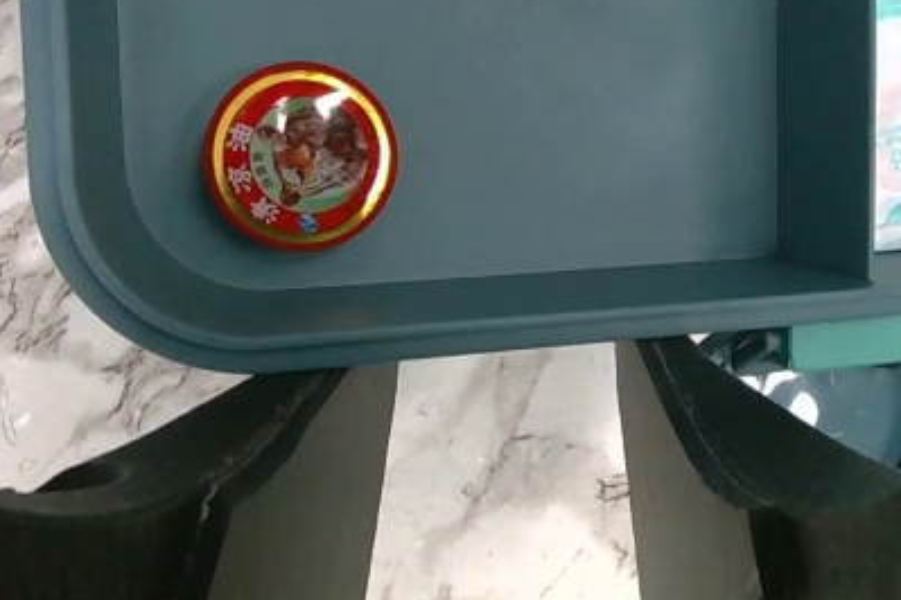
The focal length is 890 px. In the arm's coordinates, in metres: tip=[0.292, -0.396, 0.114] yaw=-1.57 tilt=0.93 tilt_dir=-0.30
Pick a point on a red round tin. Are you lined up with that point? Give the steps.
Red round tin: at (301, 152)
Going straight down, the gripper lands at: (507, 310)
Error right in the picture ≈ -0.035 m
Error up in the picture ≈ 0.025 m
Picture right, in the arm's axes = (cos(yaw), sin(yaw)) = (cos(-1.57), sin(-1.57)) = (0.001, -1.000)
Picture up, in the arm's axes = (-sin(yaw), cos(yaw)) = (1.000, 0.001)
Move = error right × picture right + error up × picture up = -0.035 × (0.001, -1.000) + 0.025 × (1.000, 0.001) = (0.025, 0.035) m
Target = tip + move = (0.292, -0.396) + (0.025, 0.035) = (0.317, -0.361) m
Length of the move = √(0.025² + 0.035²) = 0.043 m
Lined up (within 0.02 m)? 0.043 ≥ 0.02, so no
